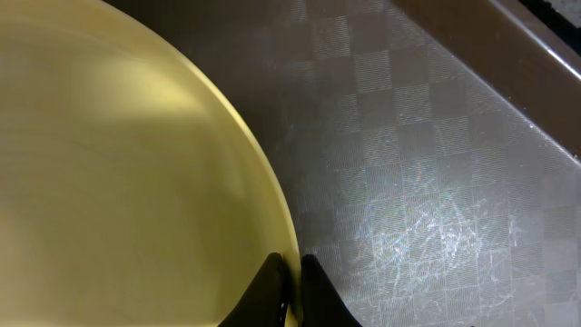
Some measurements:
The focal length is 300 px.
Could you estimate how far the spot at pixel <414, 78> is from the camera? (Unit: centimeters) Around 9.7 cm.
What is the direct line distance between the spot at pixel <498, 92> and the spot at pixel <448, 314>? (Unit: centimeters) Around 8.1 cm.
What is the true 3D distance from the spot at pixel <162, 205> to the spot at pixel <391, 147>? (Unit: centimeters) Around 8.0 cm.
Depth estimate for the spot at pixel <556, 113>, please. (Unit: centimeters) Around 9.5 cm.
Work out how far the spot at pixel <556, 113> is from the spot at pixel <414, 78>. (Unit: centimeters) Around 4.7 cm.
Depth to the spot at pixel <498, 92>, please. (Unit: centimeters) Around 9.7 cm.
